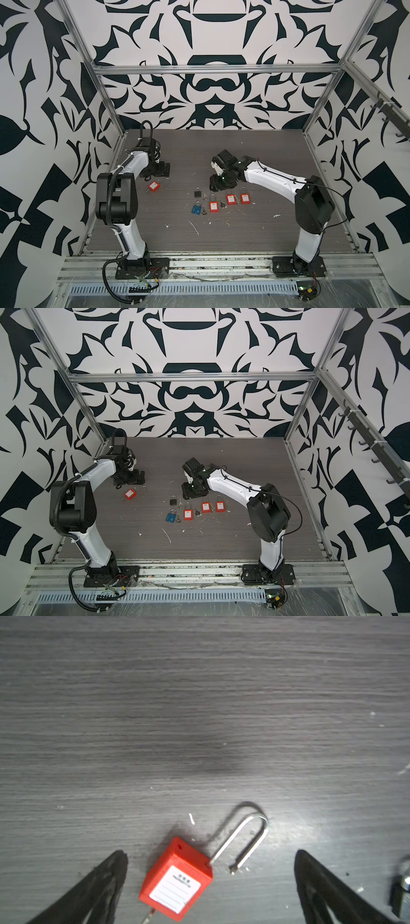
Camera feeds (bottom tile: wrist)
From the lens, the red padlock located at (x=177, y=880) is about 13.2 cm away.
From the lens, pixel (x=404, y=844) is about 15.8 cm away.
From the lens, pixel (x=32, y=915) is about 15.8 cm away.
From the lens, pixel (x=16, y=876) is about 14.8 cm away.
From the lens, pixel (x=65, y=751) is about 12.8 cm away.
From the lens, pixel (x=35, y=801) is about 13.5 cm away.
